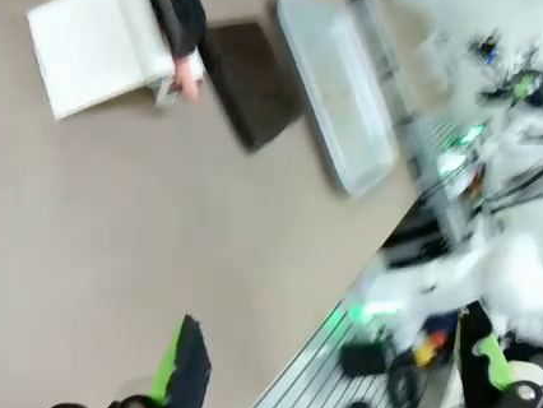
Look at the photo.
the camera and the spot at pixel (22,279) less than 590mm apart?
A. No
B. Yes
B
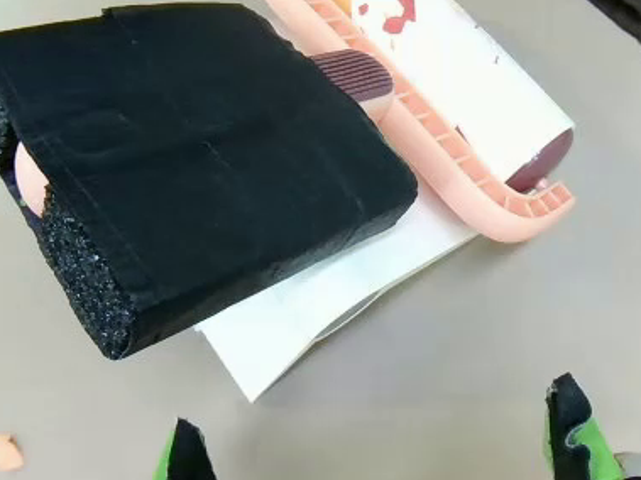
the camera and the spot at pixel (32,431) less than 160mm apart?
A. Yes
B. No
B
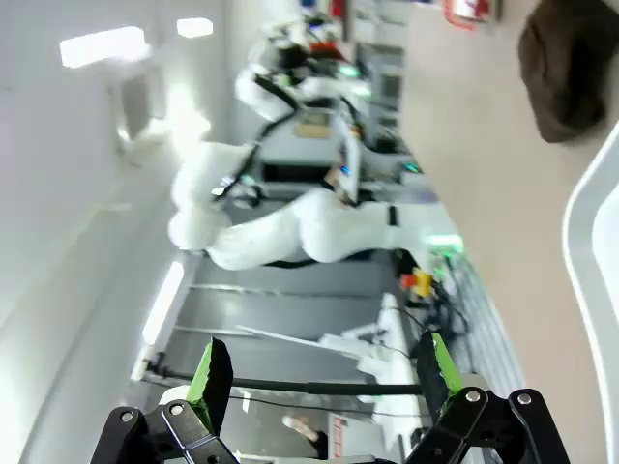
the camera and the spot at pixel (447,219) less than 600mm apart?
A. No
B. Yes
A
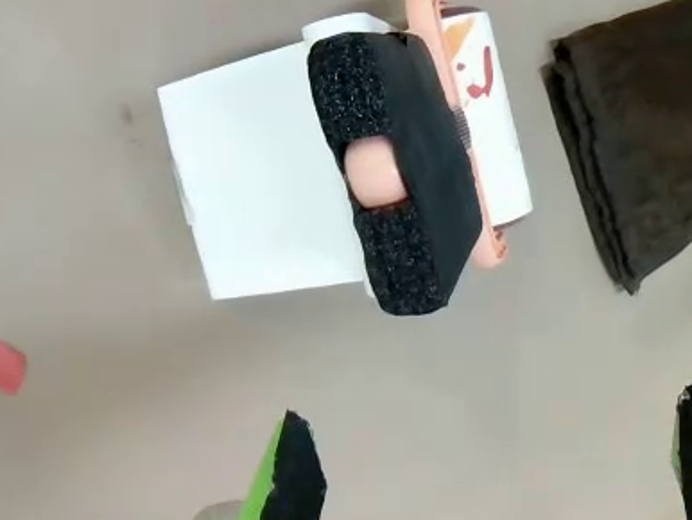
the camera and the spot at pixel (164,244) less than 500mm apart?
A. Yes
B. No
A
